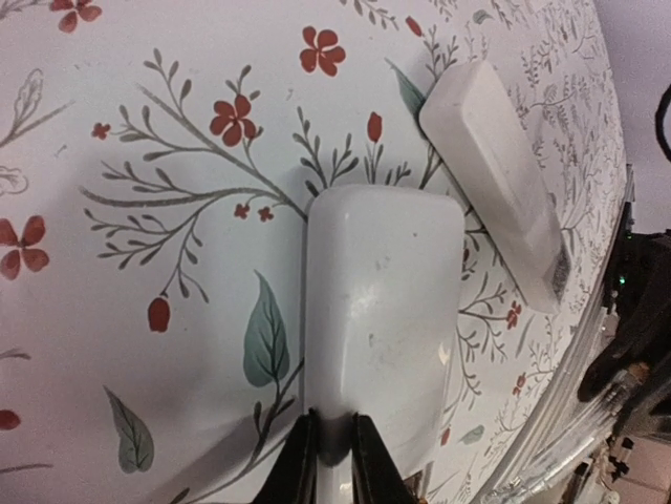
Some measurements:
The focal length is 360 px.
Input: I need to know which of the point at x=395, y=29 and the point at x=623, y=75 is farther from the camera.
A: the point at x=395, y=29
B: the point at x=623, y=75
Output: B
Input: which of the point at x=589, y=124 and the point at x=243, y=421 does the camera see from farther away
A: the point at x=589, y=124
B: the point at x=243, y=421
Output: A
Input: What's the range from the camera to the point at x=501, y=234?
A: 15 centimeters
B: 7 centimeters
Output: A
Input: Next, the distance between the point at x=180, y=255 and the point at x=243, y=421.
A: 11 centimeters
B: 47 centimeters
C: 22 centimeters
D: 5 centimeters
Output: D
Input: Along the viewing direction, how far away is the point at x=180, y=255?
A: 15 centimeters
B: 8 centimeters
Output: B
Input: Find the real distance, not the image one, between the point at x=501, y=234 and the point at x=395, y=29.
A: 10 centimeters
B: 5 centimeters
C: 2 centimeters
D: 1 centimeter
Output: A
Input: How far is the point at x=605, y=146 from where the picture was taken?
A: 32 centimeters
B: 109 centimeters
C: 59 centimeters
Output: A
